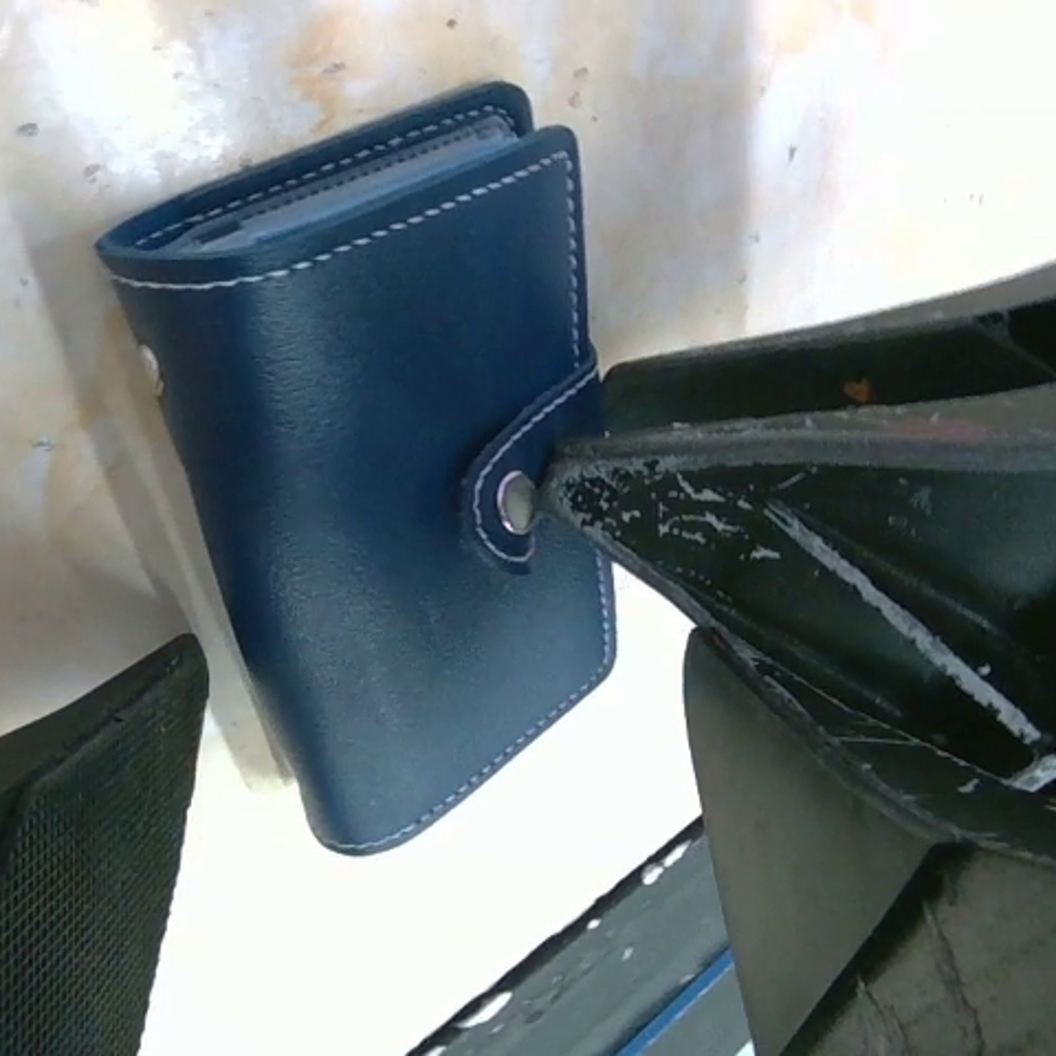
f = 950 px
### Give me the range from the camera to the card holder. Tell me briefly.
Measured from the camera, the card holder is 12.0 cm away.

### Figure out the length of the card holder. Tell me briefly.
The true length of the card holder, not its pixel size, is 10.7 cm.

